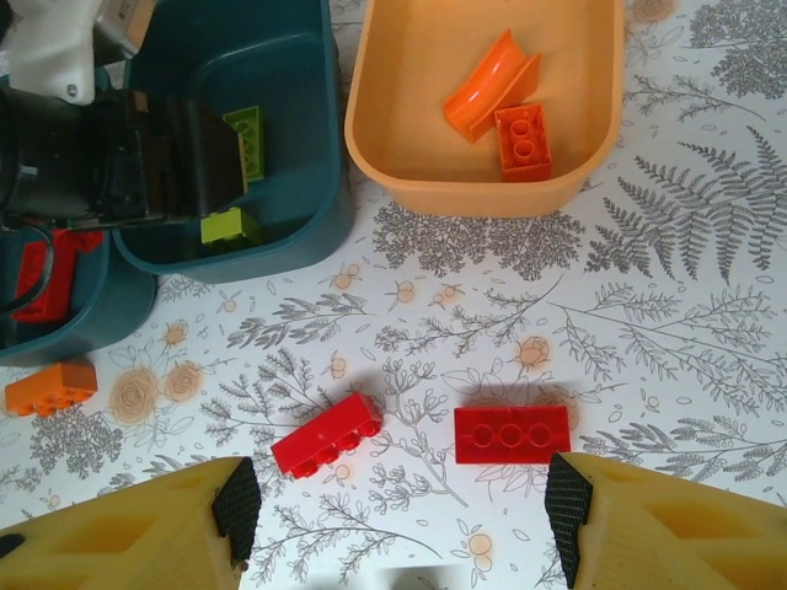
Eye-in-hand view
If you rotated this photo by 180 degrees, would the red brick at pixel <59, 289> be the lower of the two, compared with the orange brick at pixel <523, 138>?

no

Which way should I push the orange brick at pixel <523, 138> to get it farther from the red brick at pixel <59, 289>: left or right, from the camera's view?

right

Which half of the photo would a careless crop have to discard to lose the orange brick at pixel <523, 138>, right or left?

right

Tearing strips off a print of this image starting at its top, which of the orange brick at pixel <523, 138> or the red brick at pixel <59, 289> is torn away first?

the orange brick

